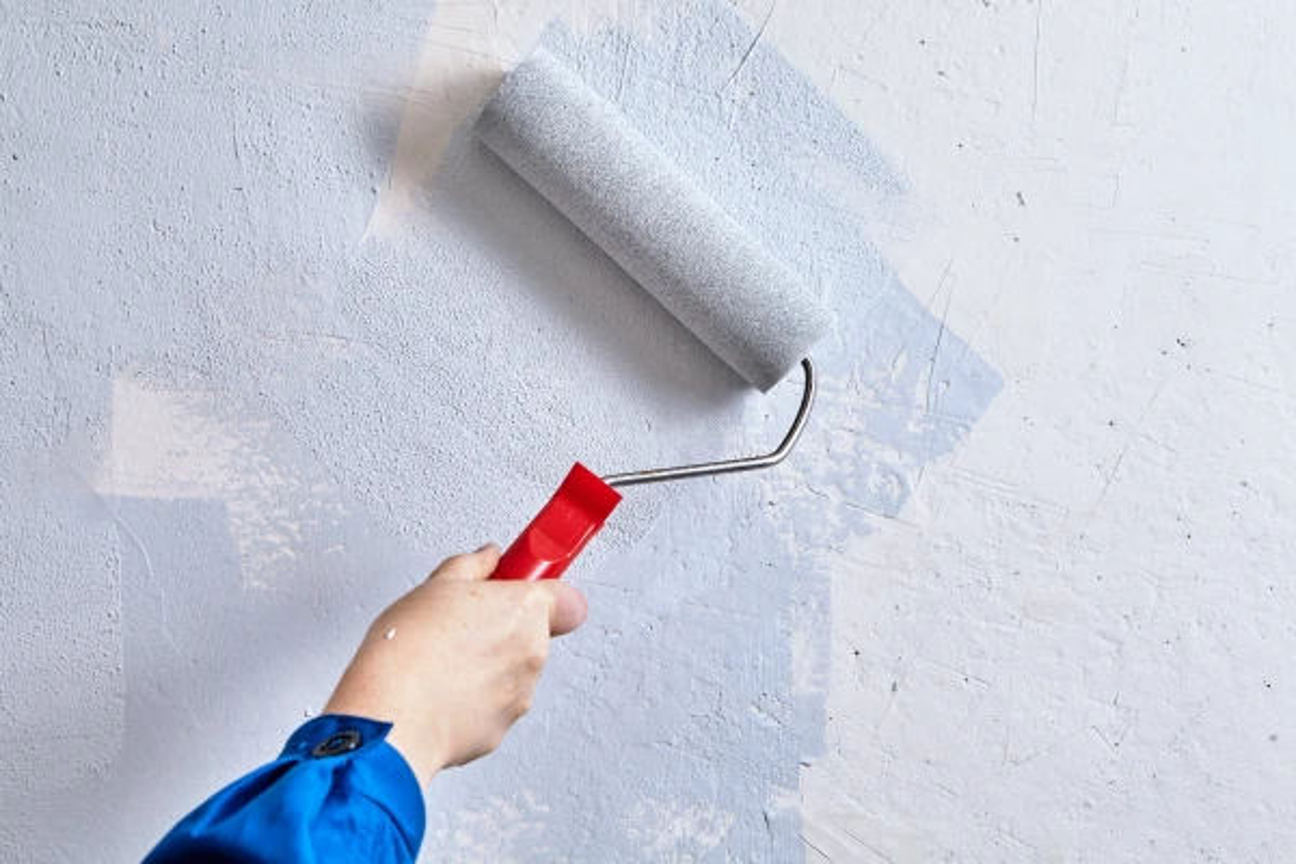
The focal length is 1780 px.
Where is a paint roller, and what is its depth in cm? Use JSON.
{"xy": [657, 262], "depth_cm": 78.7}
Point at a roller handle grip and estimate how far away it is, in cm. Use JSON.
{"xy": [560, 528], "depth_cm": 74.4}
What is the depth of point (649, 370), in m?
0.825
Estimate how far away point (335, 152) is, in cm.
81.2
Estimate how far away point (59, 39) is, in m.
0.802
